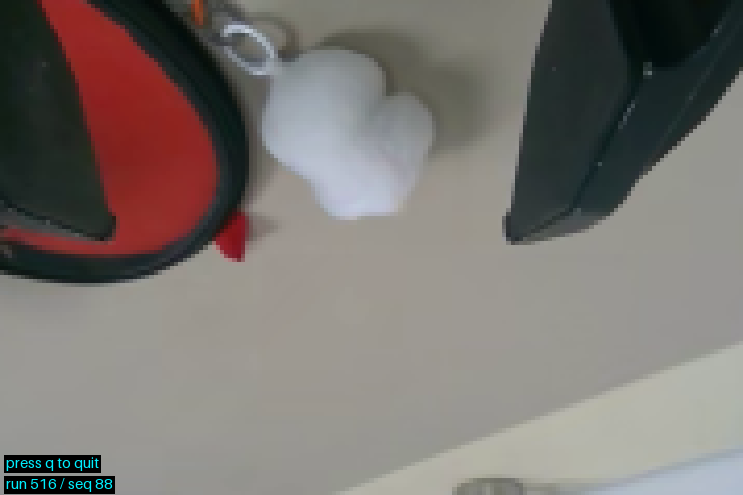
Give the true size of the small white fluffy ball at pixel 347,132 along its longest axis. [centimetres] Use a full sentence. In the real world, the longest dimension of the small white fluffy ball at pixel 347,132 is about 6.4 cm.
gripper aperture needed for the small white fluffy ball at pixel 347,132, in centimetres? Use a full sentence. Measured across, the small white fluffy ball at pixel 347,132 comes to 4.4 cm.
